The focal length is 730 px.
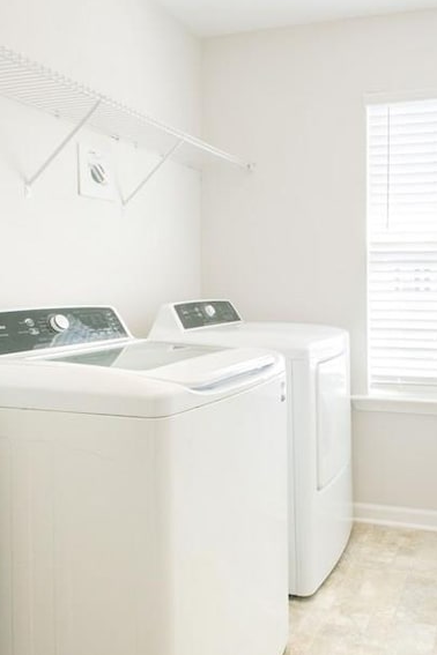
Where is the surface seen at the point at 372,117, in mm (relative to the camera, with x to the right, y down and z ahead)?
(717, -964, 3474)

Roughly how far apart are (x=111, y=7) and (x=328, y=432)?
1.80 meters

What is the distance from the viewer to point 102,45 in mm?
2830

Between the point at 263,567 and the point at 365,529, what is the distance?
164cm

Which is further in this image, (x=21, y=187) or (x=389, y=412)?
(x=389, y=412)

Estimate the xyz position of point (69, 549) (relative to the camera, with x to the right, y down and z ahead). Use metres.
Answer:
(-0.30, 0.44, 1.42)

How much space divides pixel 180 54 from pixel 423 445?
2.13 metres

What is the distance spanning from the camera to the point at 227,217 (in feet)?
12.1

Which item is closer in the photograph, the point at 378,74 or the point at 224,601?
the point at 224,601

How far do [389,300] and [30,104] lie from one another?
1834 mm

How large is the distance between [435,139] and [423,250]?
49 cm

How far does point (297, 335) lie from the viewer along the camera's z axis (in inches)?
108

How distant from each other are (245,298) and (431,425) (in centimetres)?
110

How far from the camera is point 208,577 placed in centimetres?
151

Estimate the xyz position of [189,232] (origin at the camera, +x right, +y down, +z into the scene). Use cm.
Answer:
(-14, -45, 361)

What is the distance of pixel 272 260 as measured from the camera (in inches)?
142

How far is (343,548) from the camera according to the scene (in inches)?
118

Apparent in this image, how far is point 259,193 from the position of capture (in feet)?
11.9

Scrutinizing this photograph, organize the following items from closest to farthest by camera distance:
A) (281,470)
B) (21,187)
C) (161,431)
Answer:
(161,431) → (281,470) → (21,187)

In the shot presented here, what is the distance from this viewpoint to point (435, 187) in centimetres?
337

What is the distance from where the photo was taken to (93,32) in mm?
2772

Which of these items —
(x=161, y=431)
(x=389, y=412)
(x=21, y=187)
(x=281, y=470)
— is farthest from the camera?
(x=389, y=412)
